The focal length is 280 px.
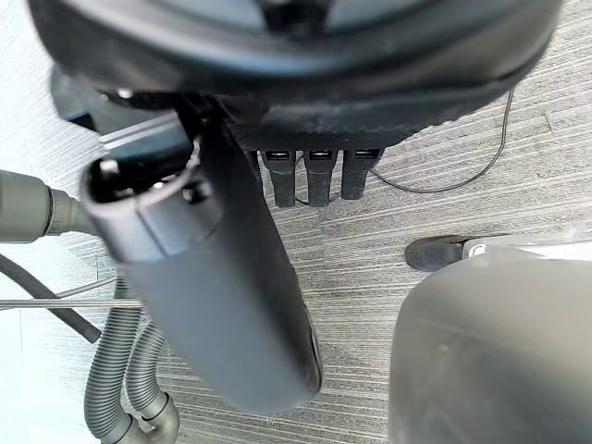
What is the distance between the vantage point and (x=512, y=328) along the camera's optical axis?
119 mm

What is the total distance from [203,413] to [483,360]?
37.95 inches

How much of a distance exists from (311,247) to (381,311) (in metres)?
0.22

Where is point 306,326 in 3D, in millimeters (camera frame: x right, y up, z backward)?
(2, -27, -76)

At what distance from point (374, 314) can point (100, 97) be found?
0.65 metres

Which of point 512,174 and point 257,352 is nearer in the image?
point 257,352

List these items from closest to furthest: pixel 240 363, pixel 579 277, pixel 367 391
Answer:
pixel 240 363 < pixel 579 277 < pixel 367 391

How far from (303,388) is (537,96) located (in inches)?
26.87

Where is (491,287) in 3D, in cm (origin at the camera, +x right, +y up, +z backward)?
(10.0, -3.1, -14.5)

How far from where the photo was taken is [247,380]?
66 millimetres

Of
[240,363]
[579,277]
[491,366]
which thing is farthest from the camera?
[579,277]

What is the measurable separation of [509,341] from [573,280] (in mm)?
55

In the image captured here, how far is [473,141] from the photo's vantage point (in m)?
0.55

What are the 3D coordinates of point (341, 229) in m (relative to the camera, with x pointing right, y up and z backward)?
(0.100, -0.005, -0.666)

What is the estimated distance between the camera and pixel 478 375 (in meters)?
0.11

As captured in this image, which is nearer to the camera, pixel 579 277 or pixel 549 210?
pixel 579 277

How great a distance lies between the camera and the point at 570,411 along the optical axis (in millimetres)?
84

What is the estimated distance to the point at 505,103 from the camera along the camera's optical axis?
0.53 meters

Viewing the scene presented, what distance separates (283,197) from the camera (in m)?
0.17

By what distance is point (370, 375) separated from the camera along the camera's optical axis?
24.85 inches

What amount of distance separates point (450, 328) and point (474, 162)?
0.53 metres

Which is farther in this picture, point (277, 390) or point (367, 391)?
point (367, 391)

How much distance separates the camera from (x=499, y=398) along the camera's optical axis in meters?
0.10
